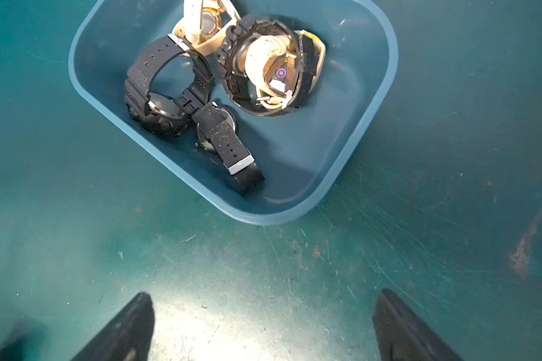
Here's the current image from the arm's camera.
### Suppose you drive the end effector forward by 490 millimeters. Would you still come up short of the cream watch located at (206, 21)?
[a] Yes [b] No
b

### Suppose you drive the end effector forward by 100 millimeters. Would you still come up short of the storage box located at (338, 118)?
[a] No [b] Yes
b

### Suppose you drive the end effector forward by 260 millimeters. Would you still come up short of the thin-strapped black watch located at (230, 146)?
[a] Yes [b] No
b

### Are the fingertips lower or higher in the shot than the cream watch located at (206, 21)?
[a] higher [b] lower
b

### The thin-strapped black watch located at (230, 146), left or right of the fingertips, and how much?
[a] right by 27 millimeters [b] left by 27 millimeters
b

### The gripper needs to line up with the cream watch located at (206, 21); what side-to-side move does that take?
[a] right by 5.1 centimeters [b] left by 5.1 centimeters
b

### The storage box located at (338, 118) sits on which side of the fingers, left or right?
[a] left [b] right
b

